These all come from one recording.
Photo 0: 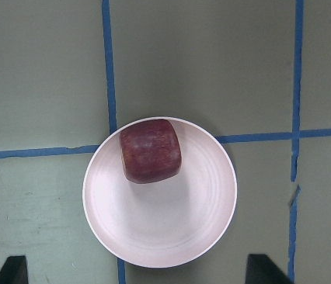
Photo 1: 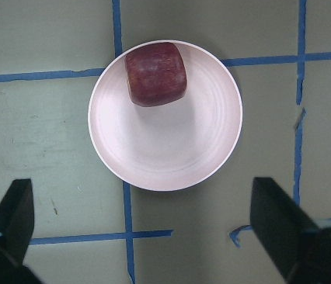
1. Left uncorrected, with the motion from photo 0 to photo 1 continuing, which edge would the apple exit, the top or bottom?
top
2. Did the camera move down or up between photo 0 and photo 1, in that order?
down
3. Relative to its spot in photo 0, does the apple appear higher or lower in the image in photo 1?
higher
